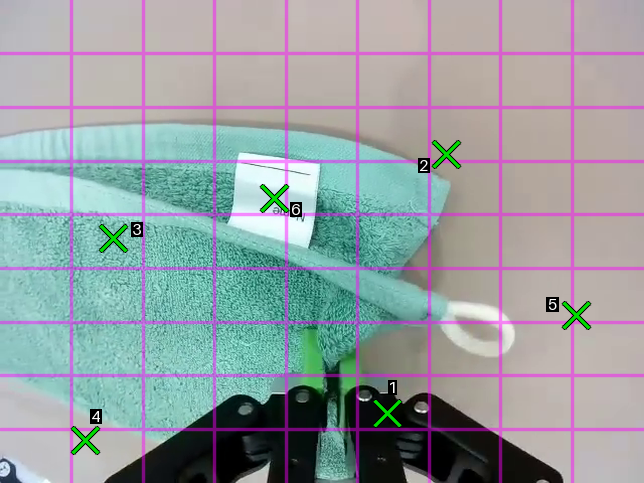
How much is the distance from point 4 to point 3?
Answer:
Somewhere around 224 millimeters.
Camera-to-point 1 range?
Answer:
It's roughly 93 millimeters from the lens.
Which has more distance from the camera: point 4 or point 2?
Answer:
It would be point 4.
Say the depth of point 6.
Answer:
About 130 millimeters from the camera.
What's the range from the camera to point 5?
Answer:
That's 140 millimeters.
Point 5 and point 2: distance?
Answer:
About 100 millimeters, straight-line.
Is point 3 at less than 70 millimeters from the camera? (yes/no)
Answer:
no
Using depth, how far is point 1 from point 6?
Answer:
Around 82 millimeters.
